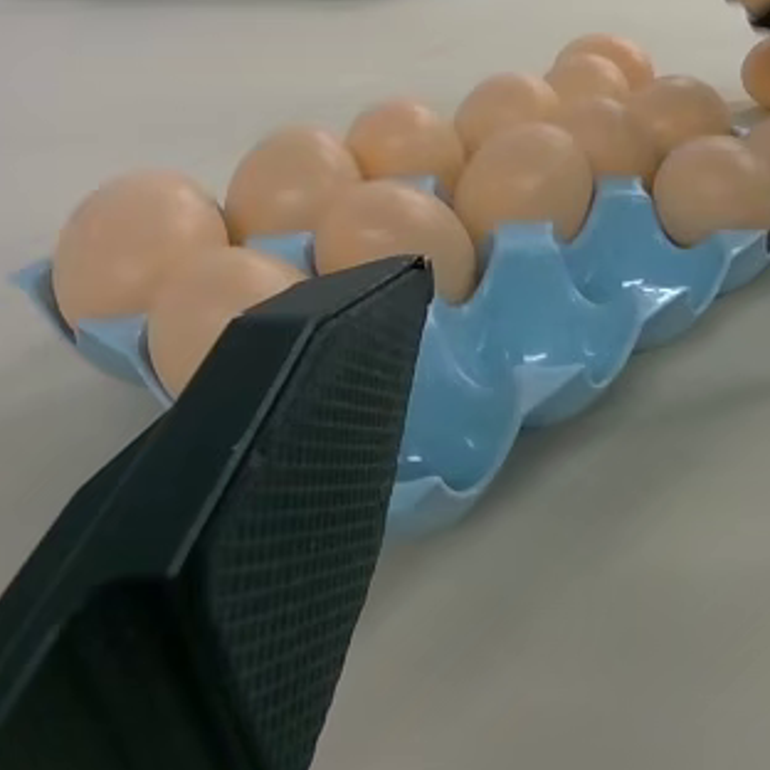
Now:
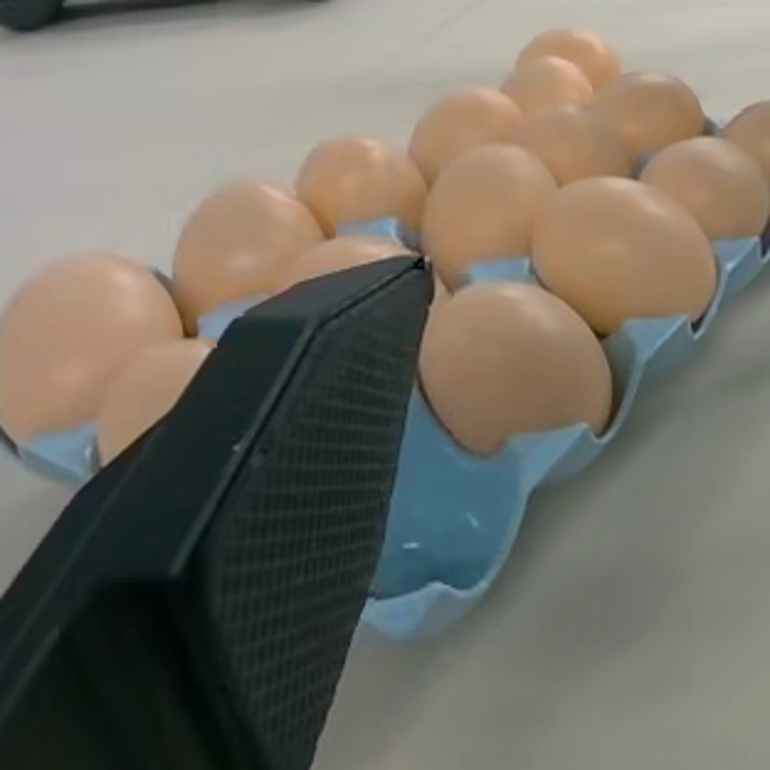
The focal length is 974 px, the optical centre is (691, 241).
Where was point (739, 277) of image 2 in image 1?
[743, 264]
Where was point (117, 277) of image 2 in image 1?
[177, 193]
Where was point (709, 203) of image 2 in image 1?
[722, 195]
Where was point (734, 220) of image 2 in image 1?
[744, 214]
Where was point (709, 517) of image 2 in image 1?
[689, 478]
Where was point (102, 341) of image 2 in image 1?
[160, 246]
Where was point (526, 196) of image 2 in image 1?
[555, 169]
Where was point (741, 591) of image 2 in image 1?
[710, 543]
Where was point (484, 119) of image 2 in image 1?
[525, 102]
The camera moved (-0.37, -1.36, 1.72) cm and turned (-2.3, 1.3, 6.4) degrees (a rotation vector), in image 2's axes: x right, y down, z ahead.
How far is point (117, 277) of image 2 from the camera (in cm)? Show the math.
Match in image 1: (177, 193)
Lens distortion: too large to triangulate
Depth ~ 19.8 cm
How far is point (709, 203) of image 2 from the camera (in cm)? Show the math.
Match in image 1: (722, 195)
Lens distortion: small
Corrected for the turn = (722, 195) rotated by (2.3, -1.3, -6.4) degrees = (692, 154)
Parallax in y = 154 - 203 = -49 px
Pixels from centre = 154 - 241 = -87 px
Depth = (focal length * move down - pixels from centre * move ahead) / parallax = (974 * (-1.36) - (-87) * 1.72) / (-49) = (-1324.64 - (-149.64)) / (-49) = -1175 / (-49) = 24.0 cm
